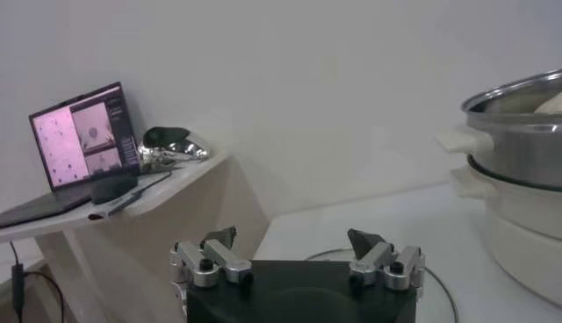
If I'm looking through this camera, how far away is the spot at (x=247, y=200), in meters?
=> 0.814
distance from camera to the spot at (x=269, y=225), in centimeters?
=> 82.1
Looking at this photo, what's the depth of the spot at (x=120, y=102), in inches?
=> 31.0
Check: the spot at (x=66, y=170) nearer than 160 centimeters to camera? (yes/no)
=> Yes
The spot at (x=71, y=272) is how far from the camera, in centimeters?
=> 81.8
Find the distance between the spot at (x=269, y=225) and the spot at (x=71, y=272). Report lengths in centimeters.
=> 58.3
